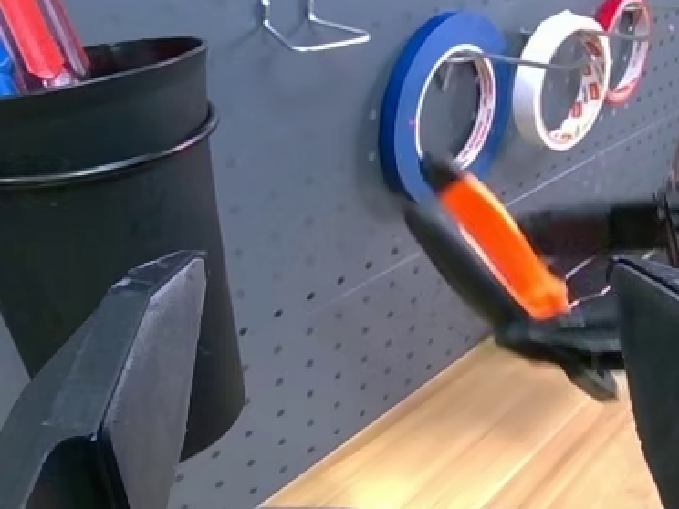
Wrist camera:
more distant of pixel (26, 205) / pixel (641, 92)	pixel (641, 92)
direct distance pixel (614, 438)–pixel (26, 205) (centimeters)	44.0
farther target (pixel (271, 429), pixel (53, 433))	pixel (271, 429)
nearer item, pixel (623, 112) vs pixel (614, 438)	pixel (614, 438)
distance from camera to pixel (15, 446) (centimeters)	7.9
